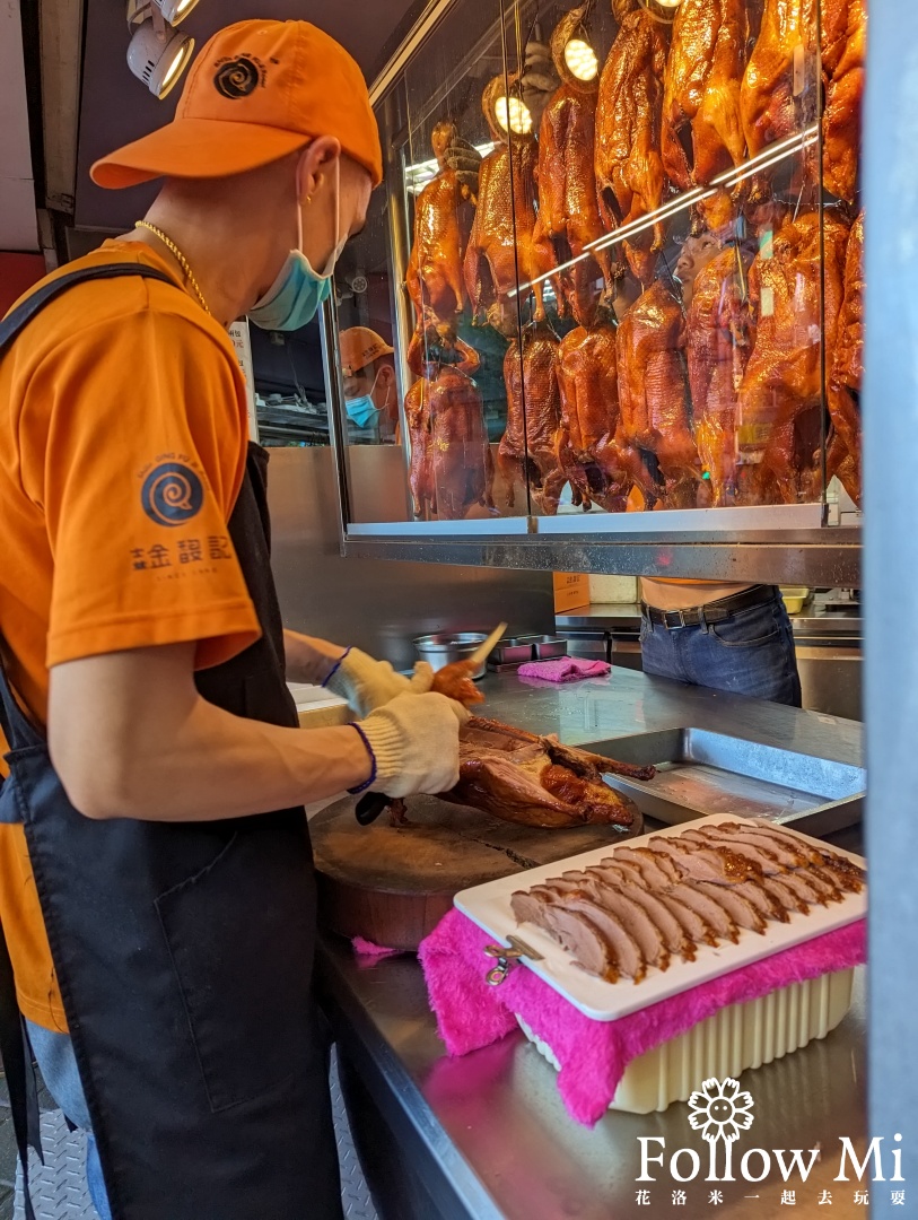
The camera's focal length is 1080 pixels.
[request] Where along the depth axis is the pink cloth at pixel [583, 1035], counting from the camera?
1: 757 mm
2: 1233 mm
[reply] 1: 757 mm
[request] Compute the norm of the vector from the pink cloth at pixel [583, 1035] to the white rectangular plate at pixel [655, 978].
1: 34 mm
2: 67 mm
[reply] 2: 67 mm
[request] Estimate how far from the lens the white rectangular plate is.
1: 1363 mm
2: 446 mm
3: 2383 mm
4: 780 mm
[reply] 4: 780 mm
